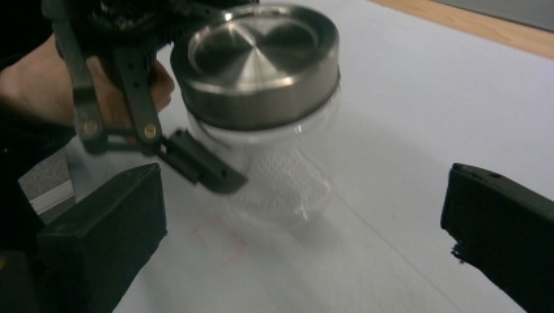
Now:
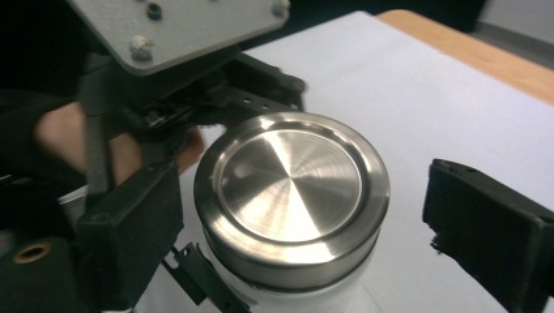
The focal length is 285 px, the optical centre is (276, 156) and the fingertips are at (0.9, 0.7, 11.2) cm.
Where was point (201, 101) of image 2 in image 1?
[165, 7]
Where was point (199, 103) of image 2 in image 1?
[163, 10]
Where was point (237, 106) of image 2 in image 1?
[198, 17]
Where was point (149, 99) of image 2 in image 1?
[114, 4]
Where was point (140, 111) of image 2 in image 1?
[107, 16]
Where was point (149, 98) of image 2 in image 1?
[114, 3]
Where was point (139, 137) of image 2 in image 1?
[111, 46]
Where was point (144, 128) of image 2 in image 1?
[115, 31]
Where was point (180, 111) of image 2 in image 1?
[147, 16]
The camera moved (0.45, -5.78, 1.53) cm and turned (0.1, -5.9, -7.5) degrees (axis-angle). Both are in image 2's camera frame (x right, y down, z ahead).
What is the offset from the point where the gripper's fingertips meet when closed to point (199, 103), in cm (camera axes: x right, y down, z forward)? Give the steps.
Match in image 1: (163, 10)
Lens distortion: small
Without the rotation = (163, 10) rotated by (-0.1, 5.9, 7.5) degrees = (215, 4)
Disparity in y = 4 - 103 = -99 px
Pixels from centre = 4 - 156 = -152 px
Depth = (focal length * move down - pixels from centre * move ahead) / disparity = (285 * (-5.78) - (-152) * 1.53) / (-99) = (-1647.3 - (-232.56)) / (-99) = -1414.74 / (-99) = 14.3 cm
Right of the camera = (x - centre x) * depth / focal length = (199 - 276) * 14.3 / 285 = -3.9 cm
Down from the camera = (y - centre y) * depth / focal length = (103 - 156) * 14.3 / 285 = -2.7 cm
Offset = (right, down, depth) - fingertips = (-3.9, -2.7, 14.3) - (0.9, 0.7, 11.2) = (-4.8, -3.4, 3.1) cm
Between the fingers? no
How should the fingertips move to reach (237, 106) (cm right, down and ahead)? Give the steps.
Match in image 1: (198, 17)
Lens distortion: small
Without the rotation = (198, 17) rotated by (-0.1, 5.9, 7.5) degrees = (247, 13)
Disparity in y = 13 - 106 = -93 px
Pixels from centre = 13 - 156 = -143 px
Depth = (focal length * move down - pixels from centre * move ahead) / disparity = (285 * (-5.78) - (-143) * 1.53) / (-93) = (-1647.3 - (-218.79)) / (-93) = -1428.51 / (-93) = 15.4 cm
Right of the camera = (x - centre x) * depth / focal length = (237 - 276) * 15.4 / 285 = -2.1 cm
Down from the camera = (y - centre y) * depth / focal length = (106 - 156) * 15.4 / 285 = -2.7 cm
Offset = (right, down, depth) - fingertips = (-2.1, -2.7, 15.4) - (0.9, 0.7, 11.2) = (-3.0, -3.4, 4.2) cm
Between the fingers? no
